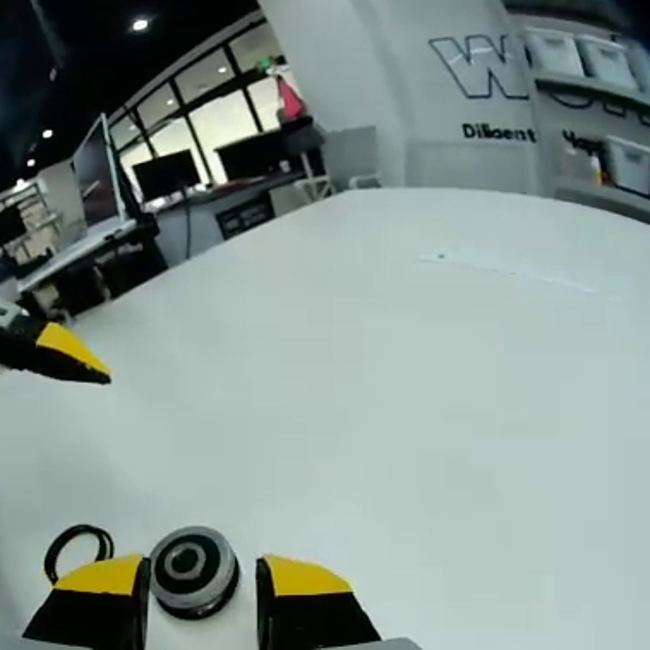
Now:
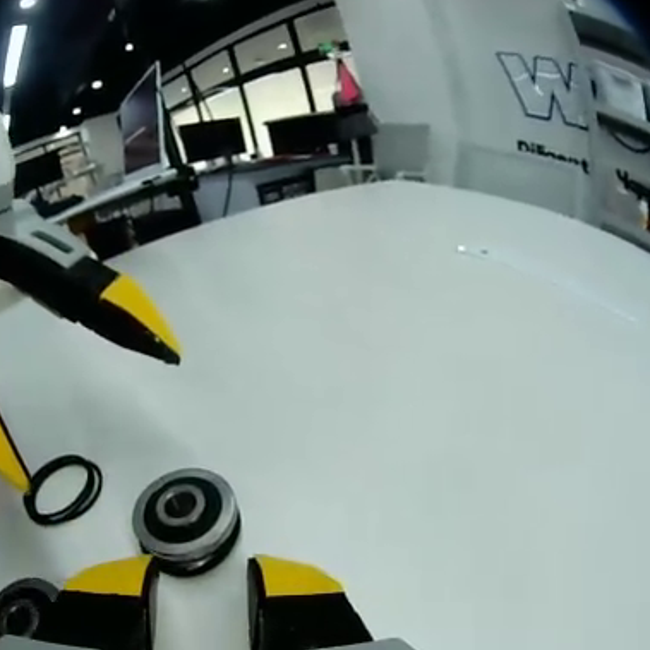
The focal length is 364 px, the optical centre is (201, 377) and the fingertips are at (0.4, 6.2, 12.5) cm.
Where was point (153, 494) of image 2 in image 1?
[161, 553]
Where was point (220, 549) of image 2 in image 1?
[223, 593]
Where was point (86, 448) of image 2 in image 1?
[93, 515]
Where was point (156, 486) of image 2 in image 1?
[163, 545]
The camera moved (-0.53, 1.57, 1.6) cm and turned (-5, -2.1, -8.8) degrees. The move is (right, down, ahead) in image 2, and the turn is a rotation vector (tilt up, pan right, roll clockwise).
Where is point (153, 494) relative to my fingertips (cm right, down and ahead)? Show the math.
Same point in image 1: (161, 553)
Lens distortion: too large to triangulate
Depth by eye ≈ 14.2 cm
Right of the camera ≈ -2.0 cm
Down from the camera ≈ 4.8 cm
From the fingertips = (right, down, depth) - fingertips = (-2.0, 4.8, 14.2) - (0.4, 6.2, 12.5) = (-2.4, -1.4, 1.7) cm
Would the fingertips close on that exact spot? no
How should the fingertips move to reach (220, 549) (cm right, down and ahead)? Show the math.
Same point in image 1: (223, 593)
Lens distortion: too large to triangulate
Depth by eye ≈ 12.5 cm
Right of the camera ≈ 0.7 cm
Down from the camera ≈ 6.4 cm
From the fingertips = (right, down, depth) - fingertips = (0.7, 6.4, 12.5) - (0.4, 6.2, 12.5) = (0.3, 0.2, 0.0) cm
Would the fingertips close on that exact spot? yes
